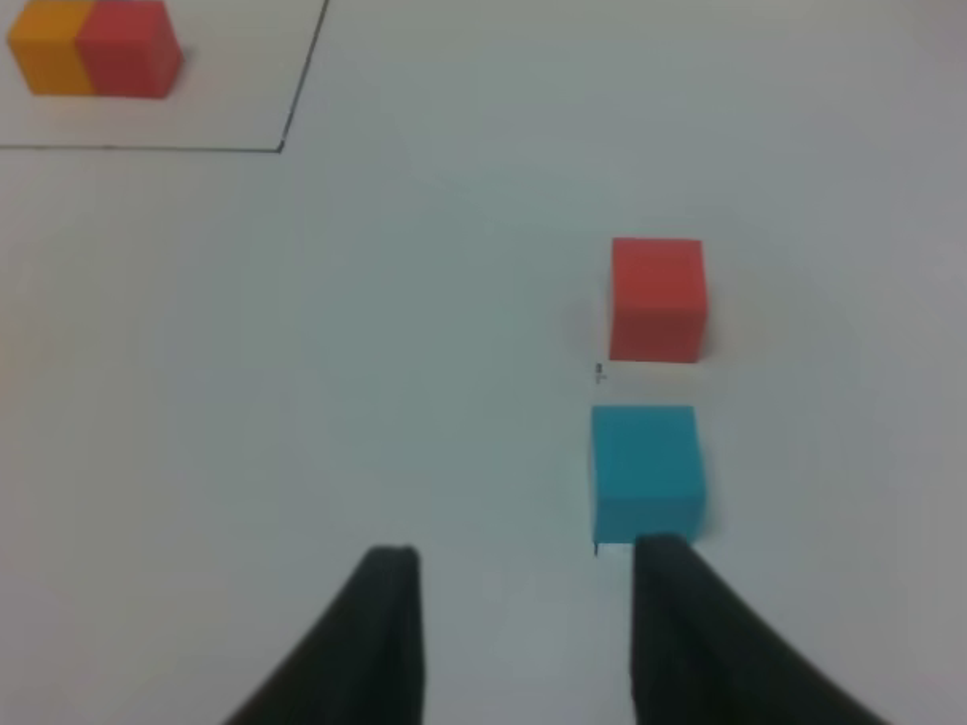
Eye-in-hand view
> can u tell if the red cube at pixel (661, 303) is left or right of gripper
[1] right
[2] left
1
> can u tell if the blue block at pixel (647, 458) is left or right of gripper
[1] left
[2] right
2
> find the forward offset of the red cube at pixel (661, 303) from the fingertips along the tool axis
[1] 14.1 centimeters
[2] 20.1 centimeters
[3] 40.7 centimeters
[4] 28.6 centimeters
4
